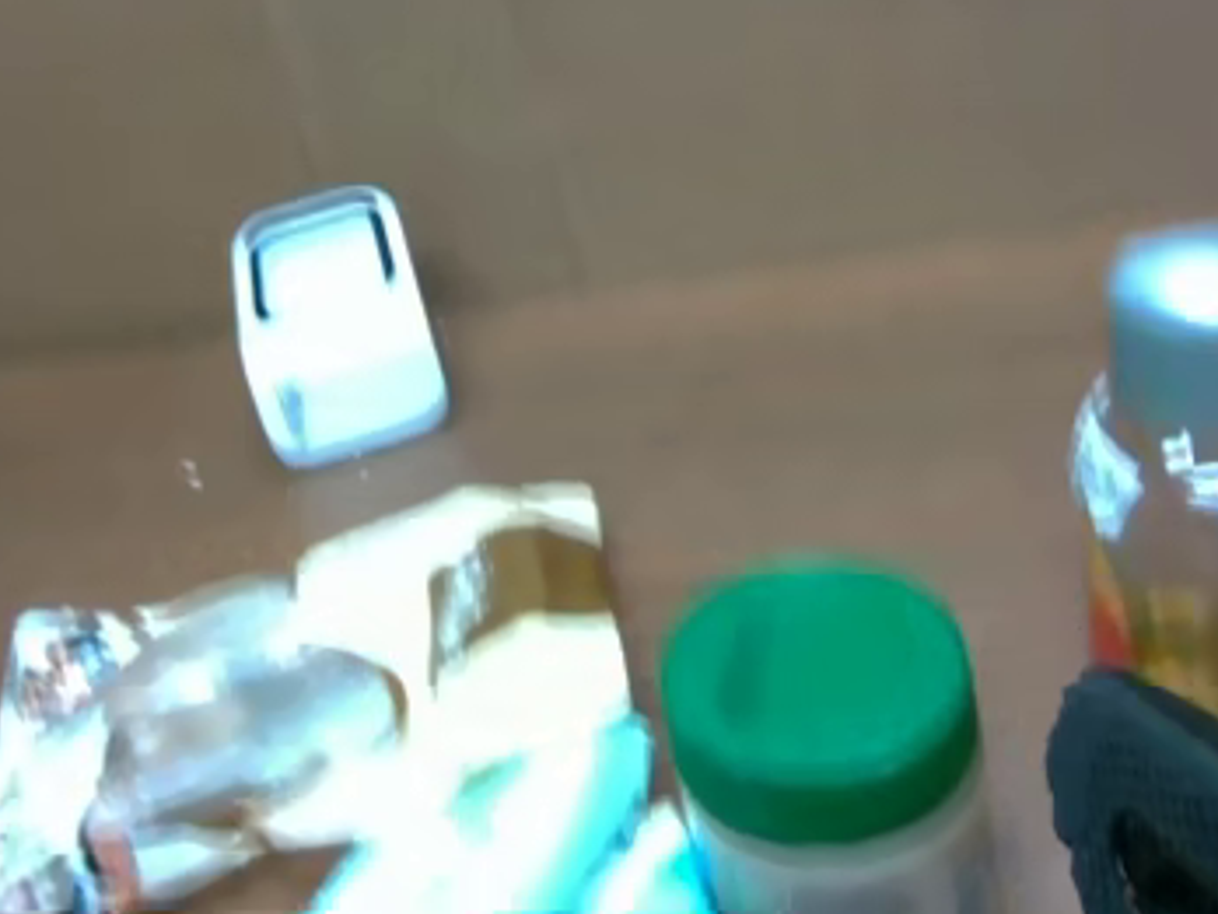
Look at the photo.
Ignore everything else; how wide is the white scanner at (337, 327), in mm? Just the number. 92
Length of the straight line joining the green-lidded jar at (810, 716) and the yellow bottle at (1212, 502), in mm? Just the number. 86
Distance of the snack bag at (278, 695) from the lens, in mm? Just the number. 357
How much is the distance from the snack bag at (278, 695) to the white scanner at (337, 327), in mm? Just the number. 217
